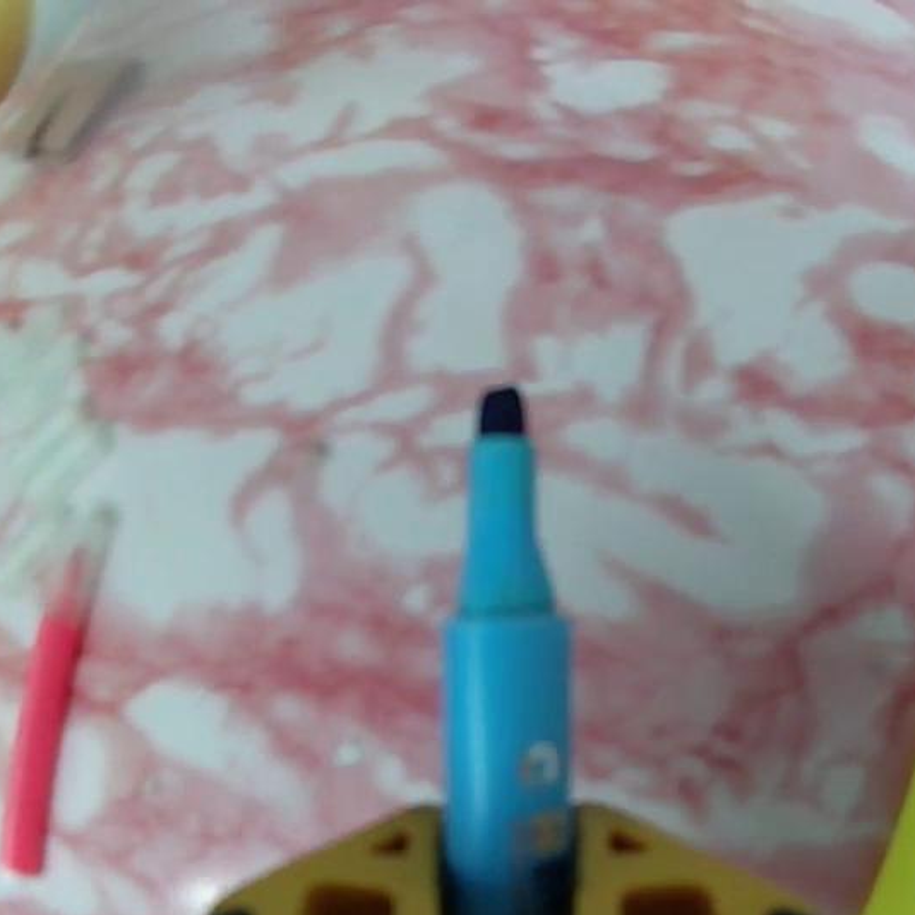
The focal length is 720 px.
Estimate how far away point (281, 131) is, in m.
0.265
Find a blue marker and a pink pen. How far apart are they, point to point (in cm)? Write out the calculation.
Blue marker: pixel (506, 645), depth: about 7.4 cm
Pink pen: pixel (59, 638), depth: about 19.2 cm
Difference in the image plane: about 15.1 cm
Depth difference = 19.2 - 7.4 = 11.8 cm
Total distance = sqrt(difference in the image plane^2 + depth difference^2) = sqrt(15.1^2 + 11.8^2) = 19.2 cm
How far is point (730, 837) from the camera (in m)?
0.152
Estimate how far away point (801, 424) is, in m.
0.184
